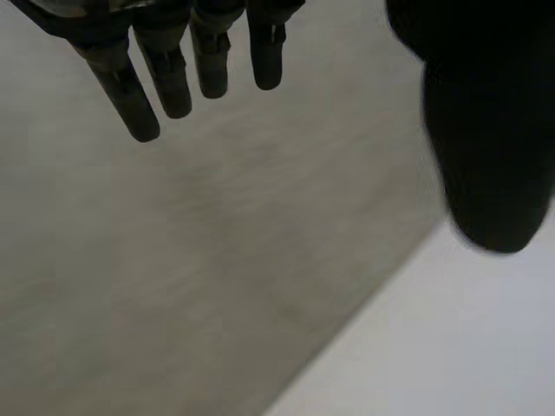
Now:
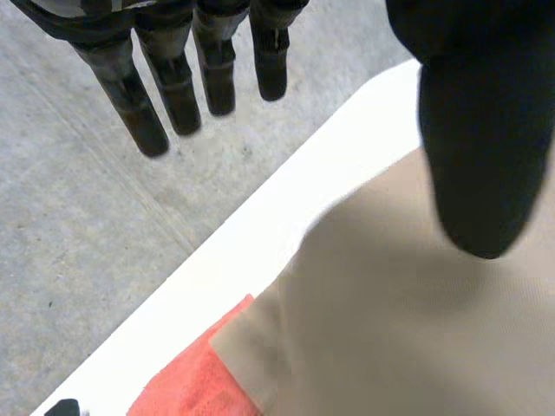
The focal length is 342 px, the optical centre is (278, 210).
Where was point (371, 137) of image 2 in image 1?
[447, 281]
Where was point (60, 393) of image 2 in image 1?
out of view
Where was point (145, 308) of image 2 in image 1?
out of view
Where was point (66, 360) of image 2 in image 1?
out of view
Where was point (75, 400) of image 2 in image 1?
out of view
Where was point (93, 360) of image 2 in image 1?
out of view
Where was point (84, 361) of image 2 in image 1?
out of view
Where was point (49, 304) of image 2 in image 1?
out of view
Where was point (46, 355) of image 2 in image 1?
out of view
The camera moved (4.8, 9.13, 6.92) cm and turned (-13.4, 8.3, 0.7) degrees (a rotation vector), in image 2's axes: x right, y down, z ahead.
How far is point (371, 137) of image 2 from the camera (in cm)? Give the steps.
Same point in image 1: (447, 281)
Lens distortion: small
Without the rotation = (447, 281) rotated by (13.4, -8.3, -0.7) degrees = (387, 197)
Parallax in y = 197 - 137 = 60 px
Pixels from centre = 197 - 210 = -13 px
Depth = (focal length × move down - pixels from centre × move ahead) / parallax = (342 × 9.13 - (-13) × 6.92) / 60 = (3122.46 - (-89.96)) / 60 = 3212.42 / 60 = 53.5 cm
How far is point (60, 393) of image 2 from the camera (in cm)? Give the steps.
Same point in image 1: out of view, so can't triangulate
Estimated depth ≈ 48.1 cm
